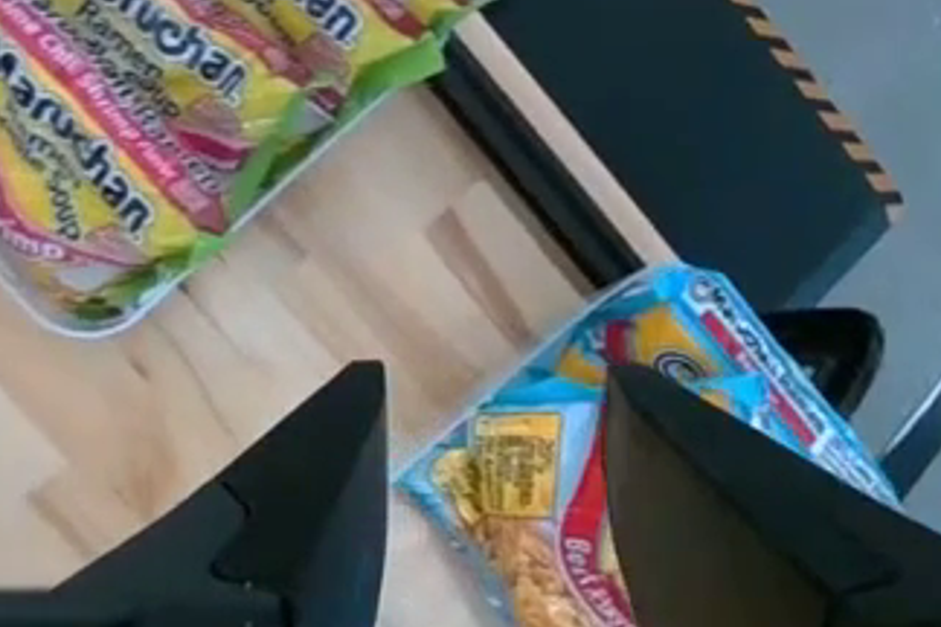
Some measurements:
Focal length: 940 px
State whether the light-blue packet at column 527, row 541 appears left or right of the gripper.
right
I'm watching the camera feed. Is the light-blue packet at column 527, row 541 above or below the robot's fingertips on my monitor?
below
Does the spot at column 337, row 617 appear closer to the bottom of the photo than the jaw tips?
yes
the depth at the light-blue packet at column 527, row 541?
around 35.4 centimetres
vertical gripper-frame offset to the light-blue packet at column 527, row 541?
down by 17.3 centimetres
